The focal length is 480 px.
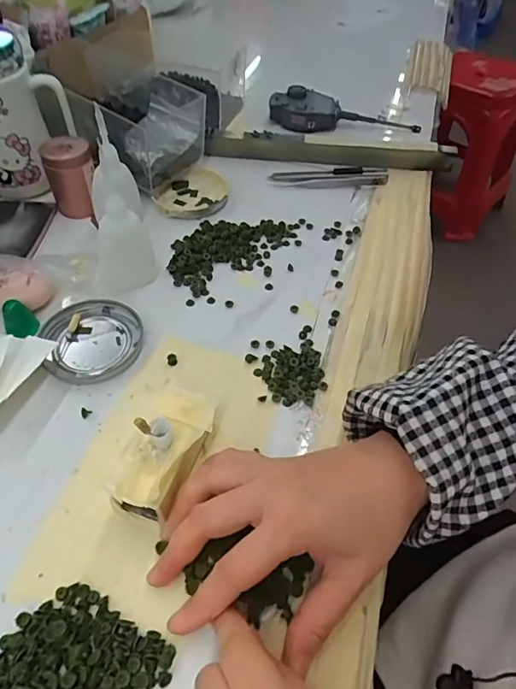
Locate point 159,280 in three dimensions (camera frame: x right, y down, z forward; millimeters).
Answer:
(-88, -57, 431)

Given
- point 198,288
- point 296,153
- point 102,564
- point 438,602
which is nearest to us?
point 102,564

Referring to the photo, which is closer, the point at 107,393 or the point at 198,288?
the point at 107,393

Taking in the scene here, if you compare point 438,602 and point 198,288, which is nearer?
point 438,602

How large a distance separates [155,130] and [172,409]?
34.2 cm

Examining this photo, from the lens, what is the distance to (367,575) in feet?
0.838

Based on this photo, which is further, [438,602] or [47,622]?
[438,602]

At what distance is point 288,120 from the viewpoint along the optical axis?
60.2 centimetres

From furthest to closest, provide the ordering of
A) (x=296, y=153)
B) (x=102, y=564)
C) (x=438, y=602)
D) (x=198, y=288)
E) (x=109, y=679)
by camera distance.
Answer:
(x=296, y=153) > (x=198, y=288) > (x=438, y=602) > (x=102, y=564) > (x=109, y=679)

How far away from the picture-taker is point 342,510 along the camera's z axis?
25.1 centimetres

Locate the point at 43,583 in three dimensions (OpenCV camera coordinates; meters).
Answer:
(-0.120, 0.134, 0.272)

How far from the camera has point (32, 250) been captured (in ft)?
1.475

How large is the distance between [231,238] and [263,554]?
0.983 feet

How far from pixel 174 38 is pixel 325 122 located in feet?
1.718

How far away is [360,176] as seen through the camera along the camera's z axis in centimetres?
53.5

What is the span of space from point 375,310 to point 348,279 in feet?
0.137

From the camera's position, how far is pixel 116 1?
636mm

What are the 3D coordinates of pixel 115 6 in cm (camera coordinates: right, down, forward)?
(-18.4, -43.6, 62.6)

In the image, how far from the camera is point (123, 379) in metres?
0.362

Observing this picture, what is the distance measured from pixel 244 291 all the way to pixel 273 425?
13.6 centimetres

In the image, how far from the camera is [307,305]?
1.365 feet

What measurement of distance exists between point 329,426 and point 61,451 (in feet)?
0.604

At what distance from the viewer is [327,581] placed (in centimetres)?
25.3
